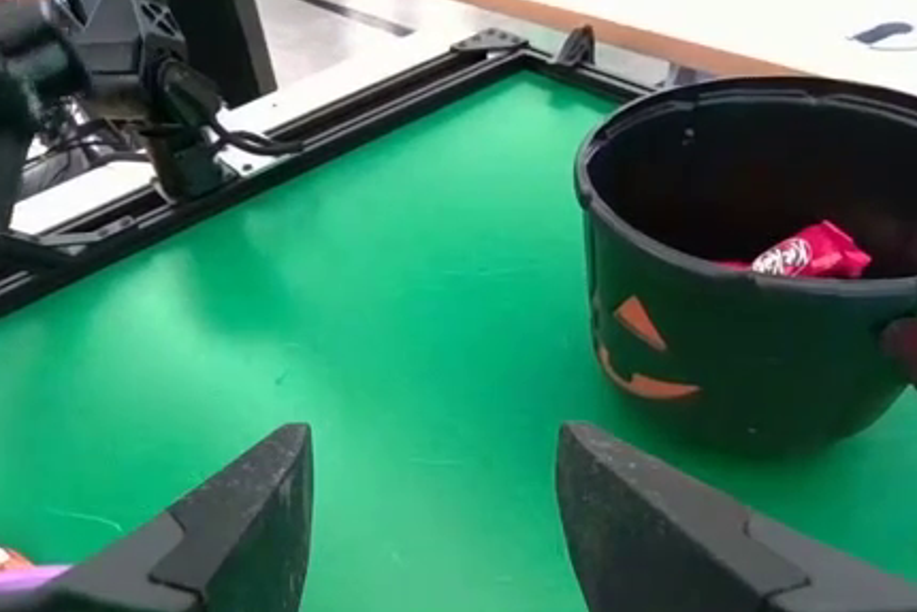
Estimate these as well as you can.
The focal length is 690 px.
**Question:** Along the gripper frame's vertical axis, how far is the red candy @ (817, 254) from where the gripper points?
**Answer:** Down 32 mm

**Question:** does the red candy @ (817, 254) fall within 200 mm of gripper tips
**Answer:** No

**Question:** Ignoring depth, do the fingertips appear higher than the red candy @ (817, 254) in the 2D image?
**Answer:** No

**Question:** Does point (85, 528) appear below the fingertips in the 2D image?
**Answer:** Yes

